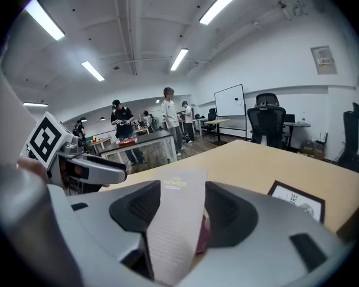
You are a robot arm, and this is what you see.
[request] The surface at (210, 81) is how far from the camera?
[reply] 305 cm
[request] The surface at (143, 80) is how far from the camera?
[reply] 346 cm
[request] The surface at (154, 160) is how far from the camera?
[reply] 232 cm
